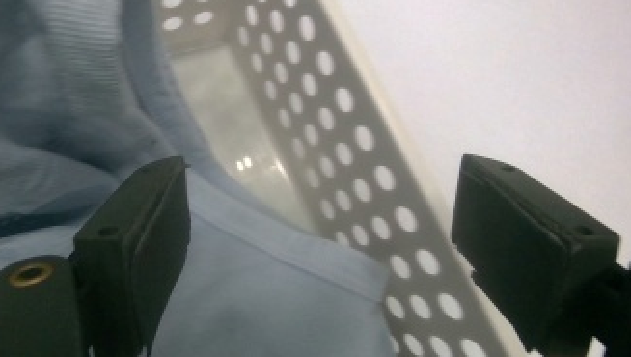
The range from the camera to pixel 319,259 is 16.5cm.
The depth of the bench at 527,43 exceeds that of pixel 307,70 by 13.5cm.
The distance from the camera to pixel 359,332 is 15.9cm.
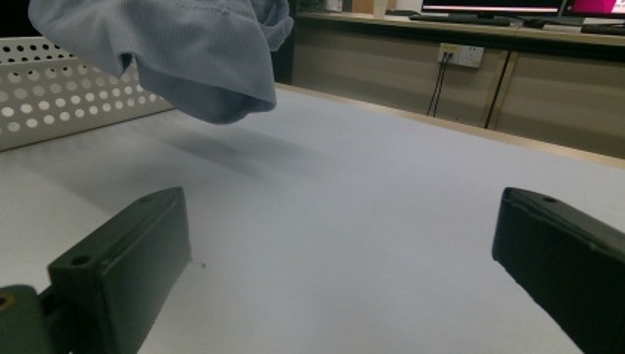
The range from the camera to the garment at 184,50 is 22.3cm.
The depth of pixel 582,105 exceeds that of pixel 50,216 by 93.7cm.
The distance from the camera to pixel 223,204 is 25.8cm.
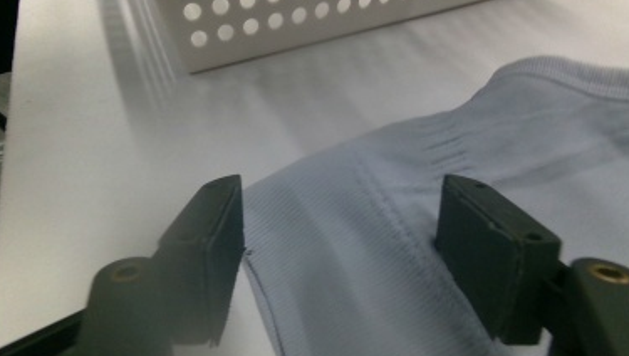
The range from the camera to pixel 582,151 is 15.1cm.
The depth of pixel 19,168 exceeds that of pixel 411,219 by 4.8cm.
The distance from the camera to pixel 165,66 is 22.3cm.
